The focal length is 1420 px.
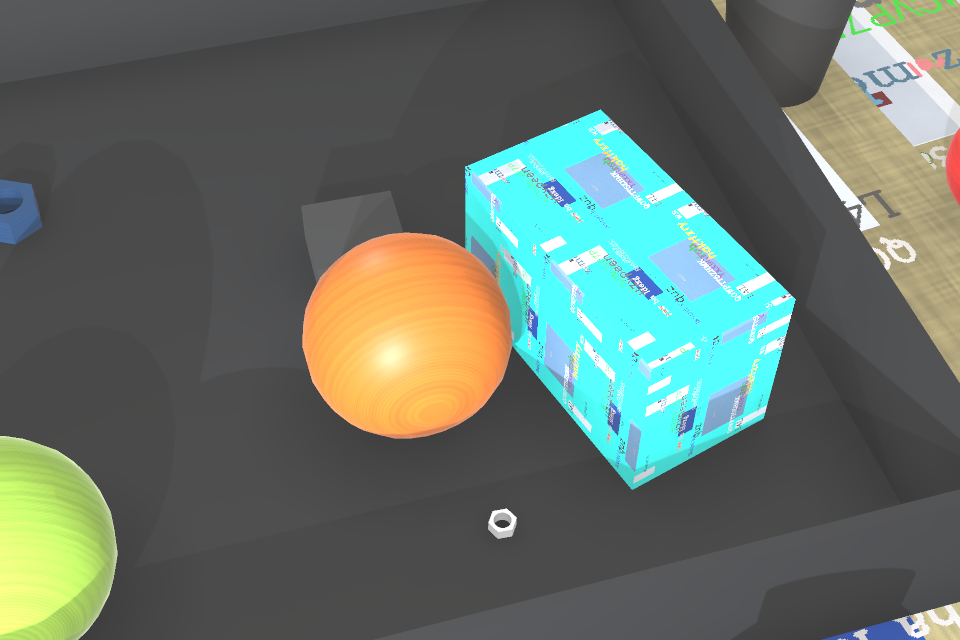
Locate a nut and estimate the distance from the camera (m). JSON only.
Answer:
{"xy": [502, 516], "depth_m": 0.546}

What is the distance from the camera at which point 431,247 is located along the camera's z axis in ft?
1.750

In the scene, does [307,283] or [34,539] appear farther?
[307,283]

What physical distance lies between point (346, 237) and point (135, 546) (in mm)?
162

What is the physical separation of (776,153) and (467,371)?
0.567 feet

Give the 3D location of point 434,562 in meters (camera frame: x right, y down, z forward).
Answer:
(-0.017, 0.091, 0.535)

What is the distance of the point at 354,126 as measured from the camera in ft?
2.278

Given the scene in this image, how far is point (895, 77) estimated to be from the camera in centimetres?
72.7

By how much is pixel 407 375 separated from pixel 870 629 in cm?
19.4

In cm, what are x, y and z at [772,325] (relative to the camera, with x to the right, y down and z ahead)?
(10.9, 0.2, 52.8)

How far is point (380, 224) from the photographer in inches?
24.53

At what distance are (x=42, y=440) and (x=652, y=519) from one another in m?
0.244

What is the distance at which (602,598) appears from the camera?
44.6cm

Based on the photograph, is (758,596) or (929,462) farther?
(929,462)

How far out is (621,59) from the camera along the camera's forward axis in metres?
0.730

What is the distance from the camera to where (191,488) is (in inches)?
21.87

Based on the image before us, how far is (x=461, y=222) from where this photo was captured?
652mm

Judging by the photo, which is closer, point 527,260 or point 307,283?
point 527,260
